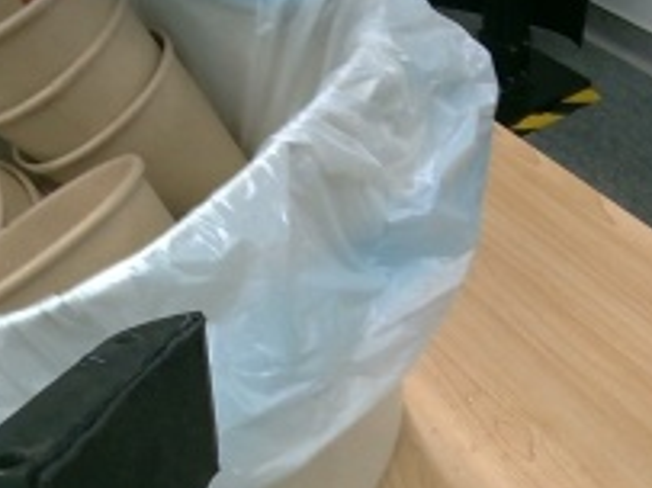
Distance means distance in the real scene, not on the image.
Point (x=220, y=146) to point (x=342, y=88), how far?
roughly 0.120 meters
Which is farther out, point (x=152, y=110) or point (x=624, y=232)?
point (x=624, y=232)
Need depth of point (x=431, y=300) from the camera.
roughly 0.215 meters
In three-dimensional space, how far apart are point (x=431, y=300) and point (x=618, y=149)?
roughly 1.399 meters
